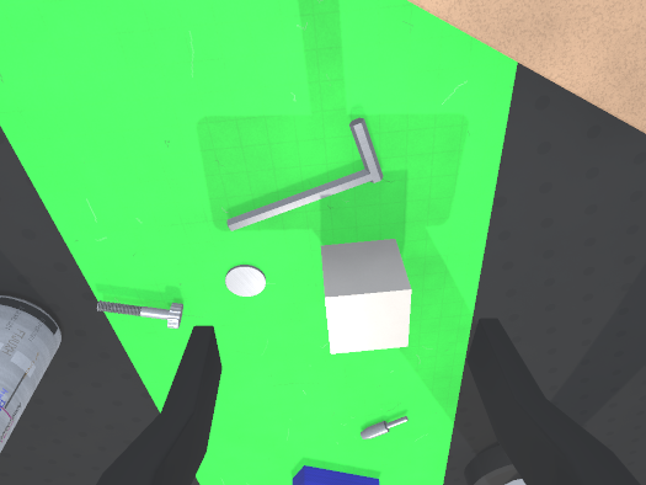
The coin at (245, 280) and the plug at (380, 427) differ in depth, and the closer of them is the coin.
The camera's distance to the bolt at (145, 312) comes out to twenty-four centimetres.
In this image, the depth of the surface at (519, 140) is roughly twenty centimetres.
